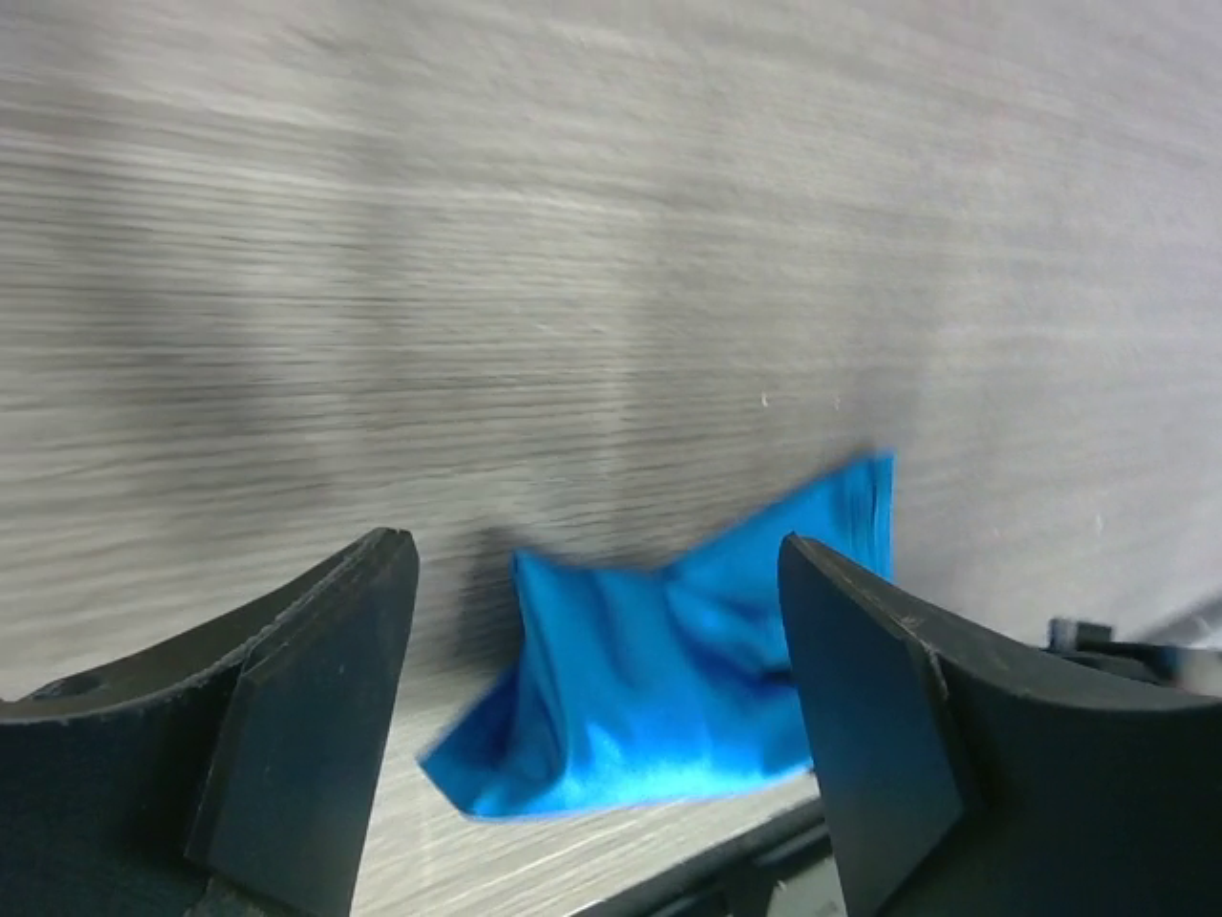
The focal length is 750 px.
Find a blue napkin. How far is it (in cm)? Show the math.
Pixel: (646, 692)
Opposite edges: (647, 572), (707, 797)
Apparent size = √((707 - 647)² + (797 - 572)²) = 233 px
True size ≈ 6.2 cm
Depth = focal length × true size / apparent size = 750 × 6.2 / 233 = 20.0 cm
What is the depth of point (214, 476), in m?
0.149
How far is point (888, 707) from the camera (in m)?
0.093
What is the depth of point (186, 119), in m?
0.130
